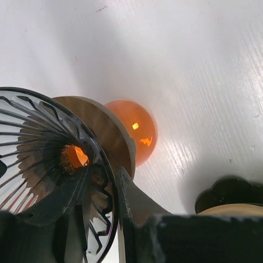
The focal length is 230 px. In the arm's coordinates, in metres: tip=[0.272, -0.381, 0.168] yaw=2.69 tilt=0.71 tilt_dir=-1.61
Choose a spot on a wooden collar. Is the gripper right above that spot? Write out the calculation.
Wooden collar: at (114, 132)
Going straight down, the gripper lands at: (150, 128)
Error right in the picture ≈ 0.002 m
Error up in the picture ≈ 0.022 m
Picture right, in the arm's axes = (cos(yaw), sin(yaw)) = (cos(2.69), sin(2.69)) = (-0.900, 0.436)
Picture up, in the arm's axes = (-sin(yaw), cos(yaw)) = (-0.436, -0.900)
Move = error right * picture right + error up * picture up = 0.002 * (-0.900, 0.436) + 0.022 * (-0.436, -0.900) = (-0.011, -0.019) m
Target = tip + move = (0.272, -0.381) + (-0.011, -0.019) = (0.261, -0.400) m
Length of the move = sqrt((-0.011)^2 + (-0.019)^2) = 0.022 m
Lined up (within 0.02 m)? 0.022 >= 0.02, so no
